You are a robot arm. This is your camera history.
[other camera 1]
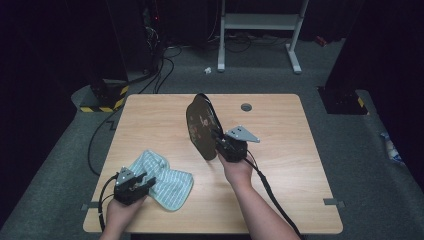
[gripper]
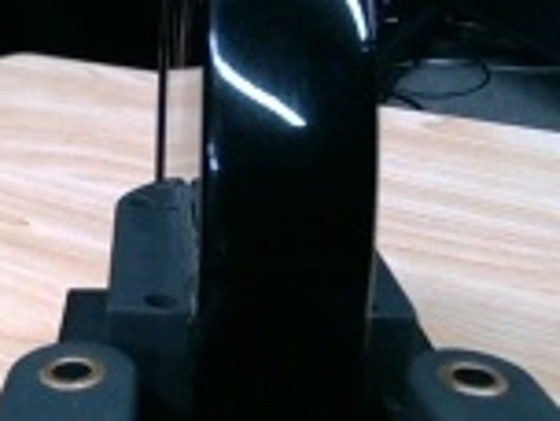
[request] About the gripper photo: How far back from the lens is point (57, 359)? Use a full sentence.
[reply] The distance between the camera and point (57, 359) comes out to 73 mm.
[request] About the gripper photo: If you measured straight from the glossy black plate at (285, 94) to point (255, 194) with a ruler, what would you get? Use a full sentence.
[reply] distance from the glossy black plate at (285, 94) to point (255, 194) is roughly 9 mm
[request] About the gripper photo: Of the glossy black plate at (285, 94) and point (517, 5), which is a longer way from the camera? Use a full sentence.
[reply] Of the glossy black plate at (285, 94) and point (517, 5), the one farther from the camera is point (517, 5).
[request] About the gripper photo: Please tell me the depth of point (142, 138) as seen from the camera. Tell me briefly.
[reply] Point (142, 138) has a depth from the camera of 464 mm.
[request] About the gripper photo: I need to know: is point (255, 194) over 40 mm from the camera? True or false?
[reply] True.
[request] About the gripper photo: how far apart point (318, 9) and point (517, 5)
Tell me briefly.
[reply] Point (318, 9) and point (517, 5) are 1752 mm apart.
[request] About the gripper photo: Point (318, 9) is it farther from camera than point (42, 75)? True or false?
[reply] False.
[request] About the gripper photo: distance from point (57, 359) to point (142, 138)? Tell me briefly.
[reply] From point (57, 359) to point (142, 138) it is 400 mm.
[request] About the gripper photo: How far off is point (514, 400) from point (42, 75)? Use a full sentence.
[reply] A string stretched from point (42, 75) to point (514, 400) would measure 528 mm.
